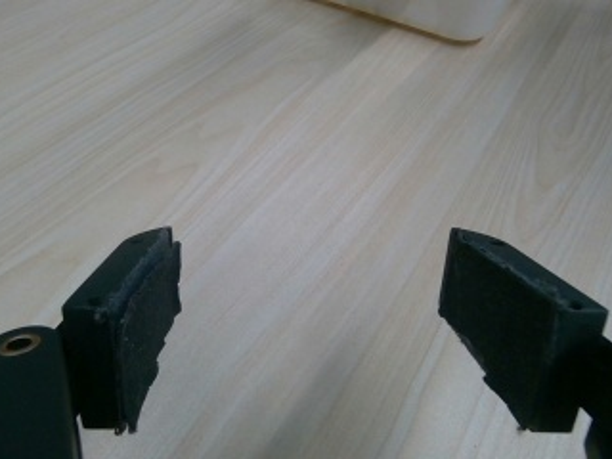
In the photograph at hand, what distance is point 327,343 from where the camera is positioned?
0.581 ft

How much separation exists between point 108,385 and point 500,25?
38.7 cm

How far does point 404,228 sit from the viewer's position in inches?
8.51

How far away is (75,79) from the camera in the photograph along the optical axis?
0.28 meters

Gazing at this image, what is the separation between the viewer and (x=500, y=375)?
0.09m

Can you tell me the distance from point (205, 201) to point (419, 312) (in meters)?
0.12

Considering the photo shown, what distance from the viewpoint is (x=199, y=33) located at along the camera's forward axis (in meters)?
0.32

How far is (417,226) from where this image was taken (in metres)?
0.22

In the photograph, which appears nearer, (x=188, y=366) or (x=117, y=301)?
(x=117, y=301)

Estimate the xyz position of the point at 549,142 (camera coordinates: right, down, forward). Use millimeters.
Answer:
(147, -53, 263)

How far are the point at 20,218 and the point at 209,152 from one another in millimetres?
107

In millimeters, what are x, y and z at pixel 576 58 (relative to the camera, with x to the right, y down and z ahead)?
(199, -127, 322)

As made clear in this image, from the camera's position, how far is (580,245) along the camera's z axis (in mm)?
217

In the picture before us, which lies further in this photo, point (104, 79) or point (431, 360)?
point (104, 79)

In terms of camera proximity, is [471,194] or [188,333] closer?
[188,333]

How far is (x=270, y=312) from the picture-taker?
183 mm

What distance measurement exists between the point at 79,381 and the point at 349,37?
0.32m
